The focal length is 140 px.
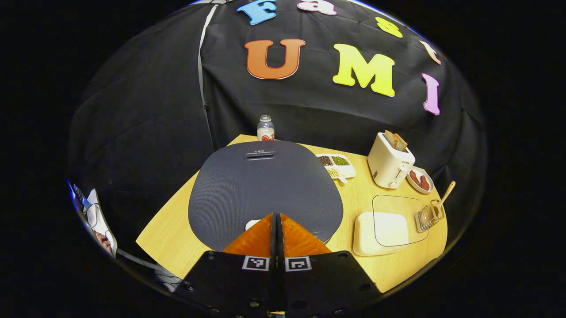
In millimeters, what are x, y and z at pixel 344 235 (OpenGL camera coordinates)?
(147, -204, -268)

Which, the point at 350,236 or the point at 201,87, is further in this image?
the point at 201,87

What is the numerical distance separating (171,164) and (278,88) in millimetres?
747

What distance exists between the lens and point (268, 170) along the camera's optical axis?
20.7 cm

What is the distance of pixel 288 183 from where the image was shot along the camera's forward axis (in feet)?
0.617

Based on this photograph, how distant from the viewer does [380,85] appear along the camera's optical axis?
45.7 centimetres

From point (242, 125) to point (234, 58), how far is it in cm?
44.4

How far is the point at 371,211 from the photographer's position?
0.313 metres

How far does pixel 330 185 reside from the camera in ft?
0.602

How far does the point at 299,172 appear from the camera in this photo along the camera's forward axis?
0.203m

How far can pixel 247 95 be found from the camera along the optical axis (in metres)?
0.636

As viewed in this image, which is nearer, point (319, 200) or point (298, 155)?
point (319, 200)

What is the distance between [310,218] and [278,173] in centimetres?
8.7

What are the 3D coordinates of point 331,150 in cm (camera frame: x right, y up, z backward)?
(23.6, 5.2, -65.1)

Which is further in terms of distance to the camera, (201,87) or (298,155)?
(201,87)

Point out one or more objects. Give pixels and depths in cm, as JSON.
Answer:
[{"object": "light wooden tabletop", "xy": [177, 229], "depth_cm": 24.7}, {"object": "white toaster", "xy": [389, 165], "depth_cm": 35.7}, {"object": "rice cooker", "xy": [265, 190], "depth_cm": 17.8}]

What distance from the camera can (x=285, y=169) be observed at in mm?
209

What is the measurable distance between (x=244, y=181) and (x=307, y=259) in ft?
0.481
